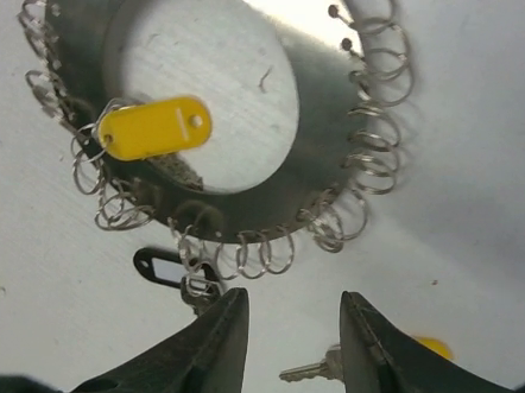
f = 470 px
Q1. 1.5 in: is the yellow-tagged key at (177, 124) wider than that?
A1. no

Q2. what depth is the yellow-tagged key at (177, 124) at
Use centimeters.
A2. I'd say 20.1 cm.

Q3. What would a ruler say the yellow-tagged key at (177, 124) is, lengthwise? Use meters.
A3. About 0.051 m, I think.

